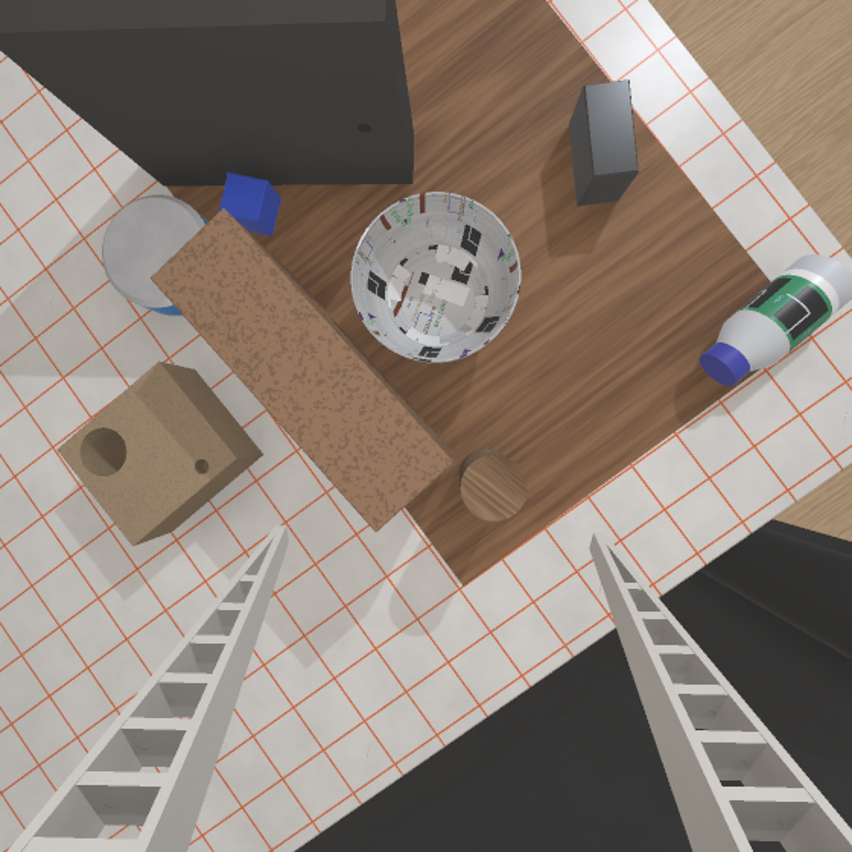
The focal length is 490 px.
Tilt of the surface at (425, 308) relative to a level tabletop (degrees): 0
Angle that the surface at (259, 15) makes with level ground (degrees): 0
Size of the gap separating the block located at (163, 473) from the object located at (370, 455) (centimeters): 5.1
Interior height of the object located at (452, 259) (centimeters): 5.6
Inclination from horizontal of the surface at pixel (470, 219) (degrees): 74
